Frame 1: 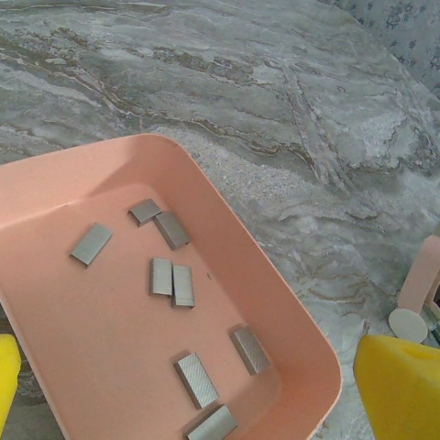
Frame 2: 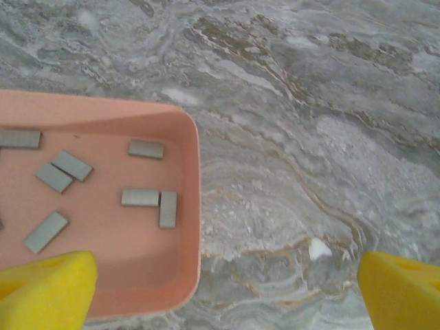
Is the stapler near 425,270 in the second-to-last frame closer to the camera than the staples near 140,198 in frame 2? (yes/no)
No
